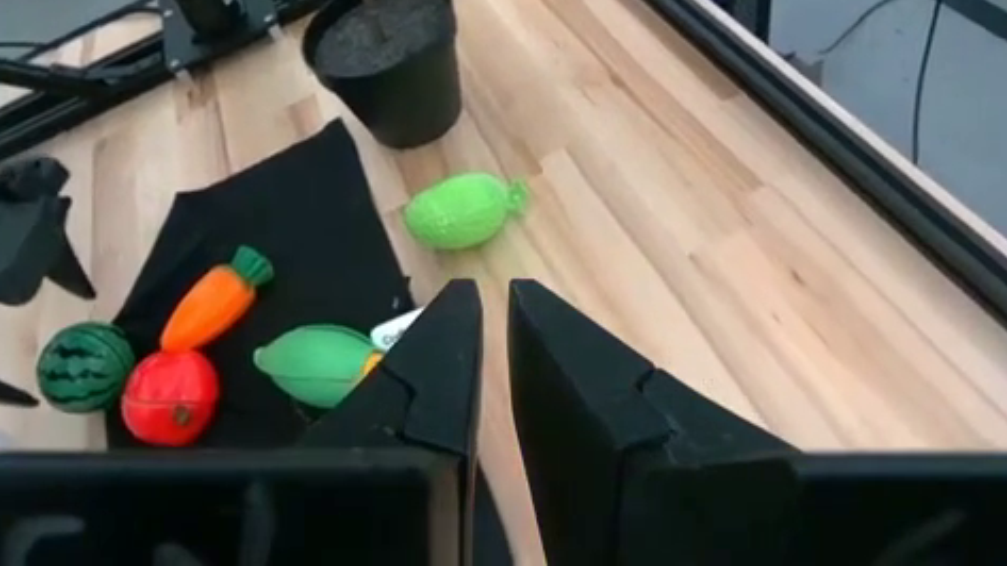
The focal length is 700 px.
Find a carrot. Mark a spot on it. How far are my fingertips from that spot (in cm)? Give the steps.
Where the fingertips would meet: pixel (499, 307), depth ~ 10.9 cm
Carrot: pixel (220, 296), depth ~ 47.8 cm
Forward = object depth - fingertip depth = 47.8 - 10.9 = 36.9 cm
Right of the fingertips ~ -15.6 cm
Down from the fingertips ~ 5.5 cm
Total distance = sqrt(forward**2 + right**2 + down**2) = sqrt(36.9**2 + (-15.6)**2 + 5.5**2) = 40.4 cm
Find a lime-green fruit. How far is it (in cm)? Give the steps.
Position in the image: (456, 213)
Edges: (451, 177), (483, 241)
Apparent span = sqrt((483 - 451)**2 + (241 - 177)**2) = 72 px
Physical span ~ 4.8 cm
Distance from the camera = focal length * physical span / apparent span = 700 * 4.8 / 72 = 46.7 cm
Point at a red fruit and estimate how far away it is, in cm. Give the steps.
Position in the image: (169, 403)
Edges: (122, 398), (216, 398)
Apparent span = 216 - 122 = 94 px
Physical span ~ 5.6 cm
Distance from the camera = focal length * physical span / apparent span = 700 * 5.6 / 94 = 41.7 cm
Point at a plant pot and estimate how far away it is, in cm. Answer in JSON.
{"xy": [394, 77], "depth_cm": 48.8}
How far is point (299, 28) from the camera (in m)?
0.73
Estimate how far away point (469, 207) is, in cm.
45.8
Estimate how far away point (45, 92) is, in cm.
73.0
